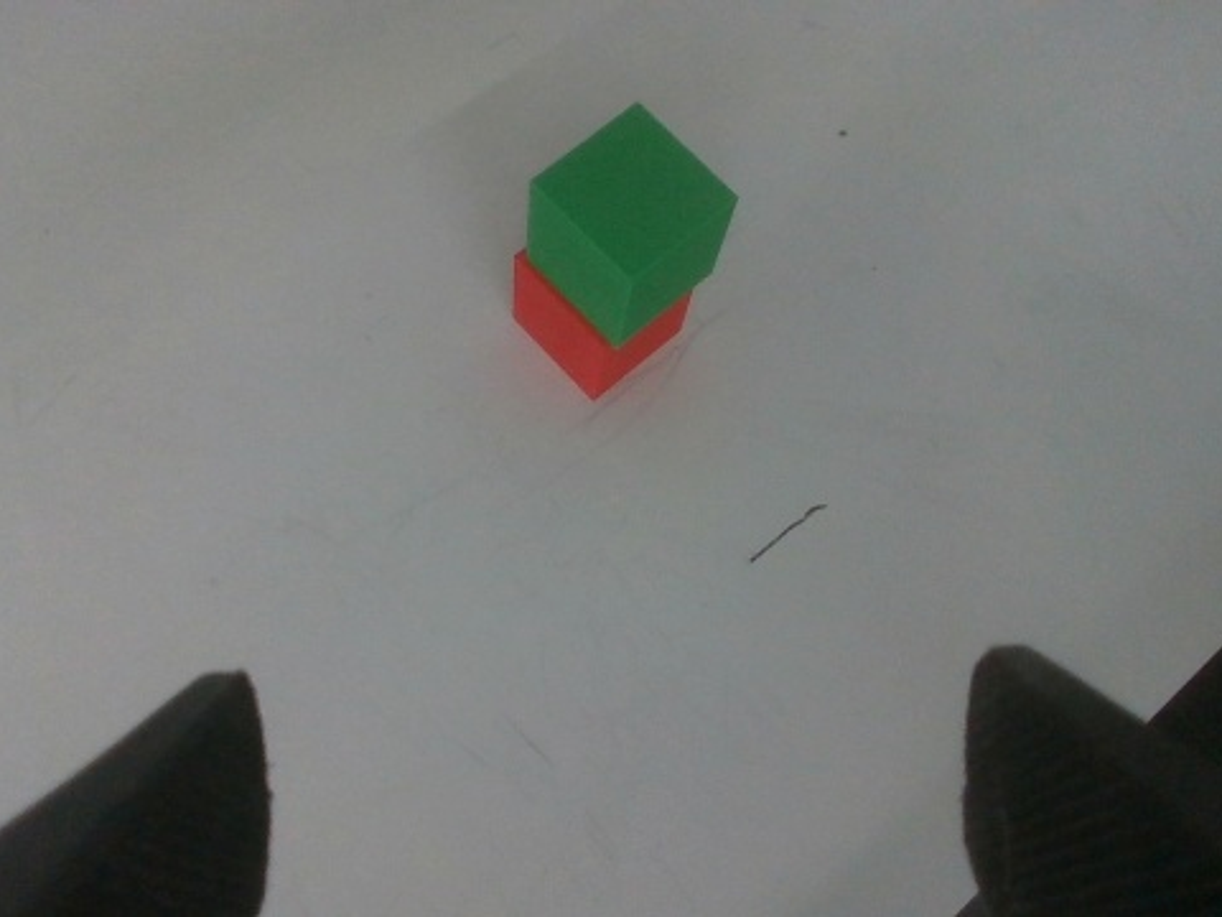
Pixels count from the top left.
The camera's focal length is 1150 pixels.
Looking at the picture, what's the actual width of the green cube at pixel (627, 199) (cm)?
Approximately 6.2cm.
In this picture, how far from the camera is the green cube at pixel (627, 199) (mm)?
Approximately 357mm.
